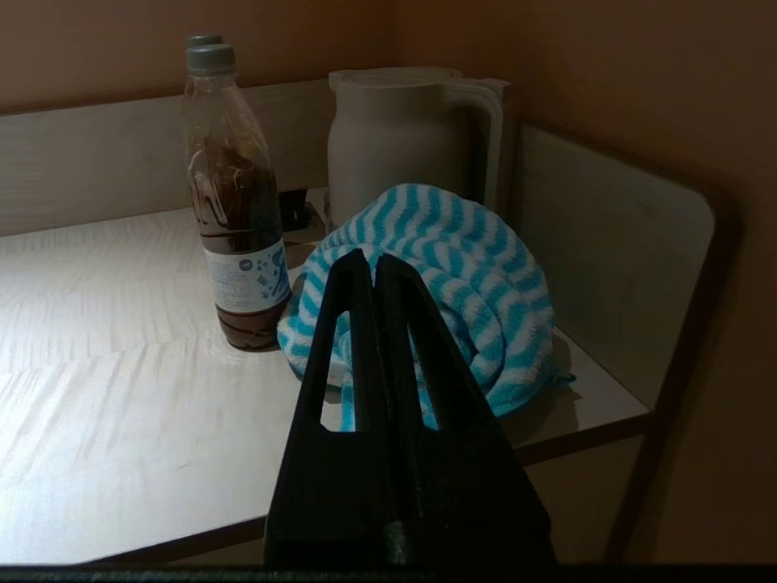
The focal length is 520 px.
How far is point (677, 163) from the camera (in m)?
0.32
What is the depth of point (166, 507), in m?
0.32
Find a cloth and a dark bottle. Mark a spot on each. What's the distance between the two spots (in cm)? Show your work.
Cloth: pixel (435, 229), depth: about 39.1 cm
Dark bottle: pixel (231, 176), depth: about 38.1 cm
Offset in the image plane: about 15.6 cm
Depth offset = 39.1 - 38.1 = 1.0 cm
Total distance = sqrt(offset in the image plane^2 + depth offset^2) = sqrt(15.6^2 + 1.0^2) = 15.6 cm
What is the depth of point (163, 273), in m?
0.59
